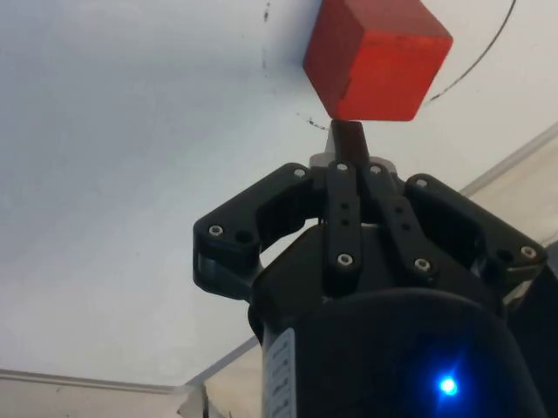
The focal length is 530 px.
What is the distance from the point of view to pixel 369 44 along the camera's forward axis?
0.24 m

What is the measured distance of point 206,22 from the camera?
0.27 metres

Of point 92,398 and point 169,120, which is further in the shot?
point 92,398

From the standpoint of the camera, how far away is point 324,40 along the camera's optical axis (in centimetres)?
27.3

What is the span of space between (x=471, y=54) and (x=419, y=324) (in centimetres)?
26.6

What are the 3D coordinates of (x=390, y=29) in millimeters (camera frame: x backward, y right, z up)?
(-238, 49, 84)

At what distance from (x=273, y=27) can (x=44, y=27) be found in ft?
0.36

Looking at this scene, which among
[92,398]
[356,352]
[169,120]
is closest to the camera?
[356,352]

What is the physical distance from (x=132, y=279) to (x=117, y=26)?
8.72 inches

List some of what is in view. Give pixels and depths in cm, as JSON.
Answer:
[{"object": "cube", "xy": [376, 57], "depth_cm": 24.4}]

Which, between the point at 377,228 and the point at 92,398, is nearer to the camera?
the point at 377,228

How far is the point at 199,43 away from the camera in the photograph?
27.4 centimetres

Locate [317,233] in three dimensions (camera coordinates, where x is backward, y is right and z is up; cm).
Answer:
(-16.1, 1.1, -0.5)

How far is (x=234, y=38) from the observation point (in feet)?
0.91

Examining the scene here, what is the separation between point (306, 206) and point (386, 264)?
2.07 inches

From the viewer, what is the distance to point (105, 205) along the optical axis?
1.144 ft

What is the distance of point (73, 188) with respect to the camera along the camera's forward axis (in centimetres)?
32.9

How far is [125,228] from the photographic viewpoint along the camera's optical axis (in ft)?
1.22
